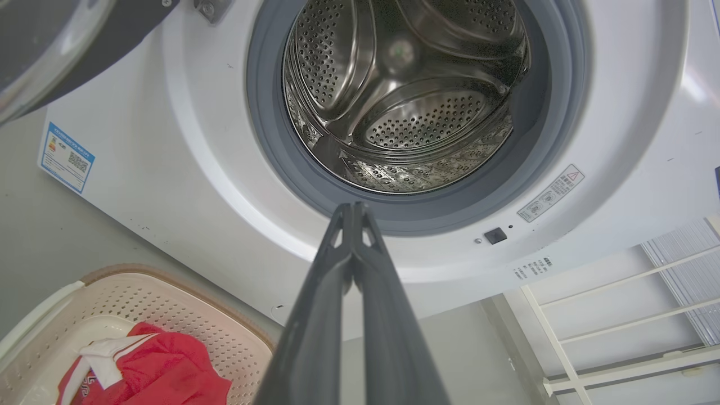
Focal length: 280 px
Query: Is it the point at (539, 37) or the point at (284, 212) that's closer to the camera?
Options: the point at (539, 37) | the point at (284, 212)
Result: the point at (539, 37)
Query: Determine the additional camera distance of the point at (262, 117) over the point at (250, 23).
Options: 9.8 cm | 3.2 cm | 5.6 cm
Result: 5.6 cm
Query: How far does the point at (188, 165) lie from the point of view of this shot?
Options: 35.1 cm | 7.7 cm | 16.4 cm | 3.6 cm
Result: 35.1 cm
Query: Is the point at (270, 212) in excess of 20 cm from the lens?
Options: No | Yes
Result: Yes
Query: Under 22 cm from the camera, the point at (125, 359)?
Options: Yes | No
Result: No
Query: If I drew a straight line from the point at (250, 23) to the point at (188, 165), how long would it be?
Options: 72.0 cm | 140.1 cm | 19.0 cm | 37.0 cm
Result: 19.0 cm
